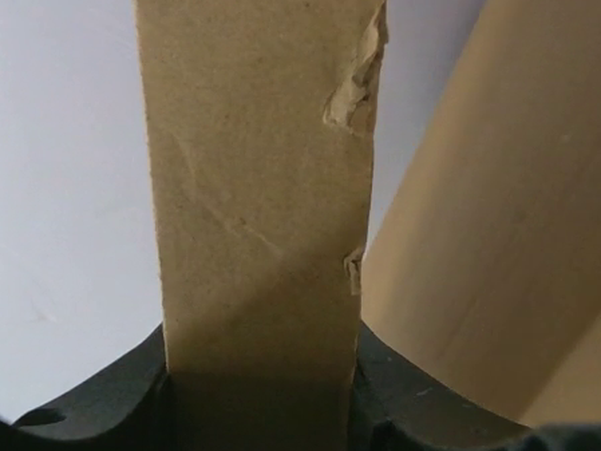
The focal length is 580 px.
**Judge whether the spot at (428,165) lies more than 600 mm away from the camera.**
no

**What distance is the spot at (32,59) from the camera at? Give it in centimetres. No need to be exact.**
24 cm

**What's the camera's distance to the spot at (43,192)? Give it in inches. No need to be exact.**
12 in

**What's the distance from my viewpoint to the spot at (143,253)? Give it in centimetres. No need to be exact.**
35 cm

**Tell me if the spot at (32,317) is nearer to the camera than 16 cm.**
no

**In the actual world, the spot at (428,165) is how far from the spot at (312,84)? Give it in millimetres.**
190 mm

